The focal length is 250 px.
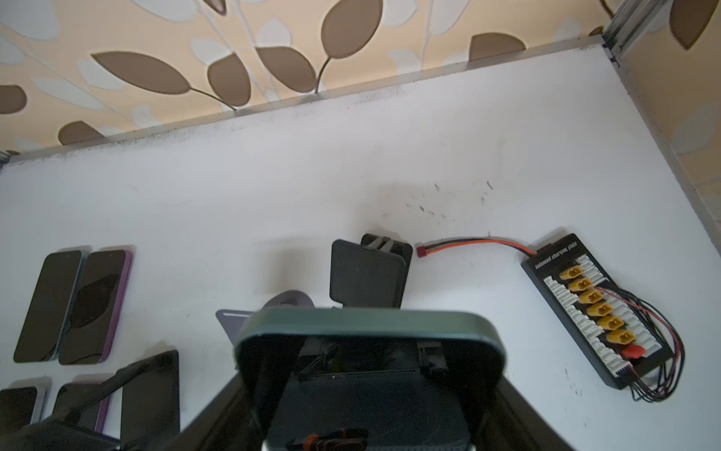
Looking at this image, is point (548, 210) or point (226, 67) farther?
point (226, 67)

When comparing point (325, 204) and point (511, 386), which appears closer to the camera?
point (511, 386)

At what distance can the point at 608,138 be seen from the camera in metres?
0.353

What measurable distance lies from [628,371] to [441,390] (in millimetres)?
321

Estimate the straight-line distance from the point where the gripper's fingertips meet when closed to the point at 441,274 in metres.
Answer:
0.251

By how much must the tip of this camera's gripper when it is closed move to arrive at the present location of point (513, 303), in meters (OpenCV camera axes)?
(0.176, 0.042, 0.208)

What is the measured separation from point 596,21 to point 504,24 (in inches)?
5.94

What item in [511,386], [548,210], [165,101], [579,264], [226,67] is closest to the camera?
[511,386]

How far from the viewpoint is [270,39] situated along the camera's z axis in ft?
1.226

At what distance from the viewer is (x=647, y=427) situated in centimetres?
25.2

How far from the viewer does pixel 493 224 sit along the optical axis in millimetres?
336

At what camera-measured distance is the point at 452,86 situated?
42.5 cm

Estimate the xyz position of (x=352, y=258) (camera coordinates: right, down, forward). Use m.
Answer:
(-0.012, 0.033, 0.236)

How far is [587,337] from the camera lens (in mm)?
270

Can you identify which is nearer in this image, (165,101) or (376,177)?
(376,177)

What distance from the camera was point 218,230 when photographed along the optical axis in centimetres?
39.5

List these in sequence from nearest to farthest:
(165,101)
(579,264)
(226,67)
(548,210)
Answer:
(579,264), (548,210), (226,67), (165,101)

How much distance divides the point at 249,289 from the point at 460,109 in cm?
41.0

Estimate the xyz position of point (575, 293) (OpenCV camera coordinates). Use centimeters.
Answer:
(23.5, 7.7, 28.3)

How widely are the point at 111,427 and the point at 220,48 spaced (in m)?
0.496

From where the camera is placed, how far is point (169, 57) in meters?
0.364

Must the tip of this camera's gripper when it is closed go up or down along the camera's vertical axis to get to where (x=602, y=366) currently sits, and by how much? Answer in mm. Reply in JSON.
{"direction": "down", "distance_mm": 91}

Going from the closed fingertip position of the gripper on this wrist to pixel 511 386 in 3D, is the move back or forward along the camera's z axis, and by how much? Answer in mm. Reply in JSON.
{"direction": "back", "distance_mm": 29}

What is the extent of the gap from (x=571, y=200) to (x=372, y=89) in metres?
0.344

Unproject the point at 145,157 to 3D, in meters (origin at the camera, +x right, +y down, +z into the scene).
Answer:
(-0.410, -0.108, 0.467)

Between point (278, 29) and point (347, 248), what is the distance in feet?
1.077

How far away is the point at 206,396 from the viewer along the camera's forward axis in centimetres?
32.0
